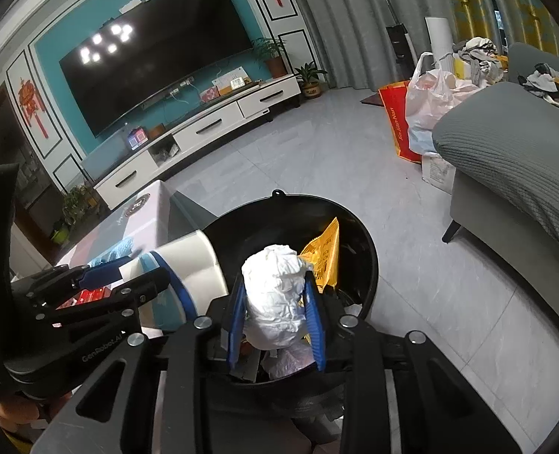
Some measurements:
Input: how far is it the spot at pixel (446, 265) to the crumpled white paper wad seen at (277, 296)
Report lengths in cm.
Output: About 65.4 centimetres
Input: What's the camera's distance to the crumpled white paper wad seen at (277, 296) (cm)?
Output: About 10.2 centimetres
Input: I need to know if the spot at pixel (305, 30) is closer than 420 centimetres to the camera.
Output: Yes
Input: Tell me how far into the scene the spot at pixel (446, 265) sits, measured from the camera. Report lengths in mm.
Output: About 532 millimetres
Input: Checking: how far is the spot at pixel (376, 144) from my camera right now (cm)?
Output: About 109.9 centimetres
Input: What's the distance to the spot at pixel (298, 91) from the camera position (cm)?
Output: About 187.4 centimetres
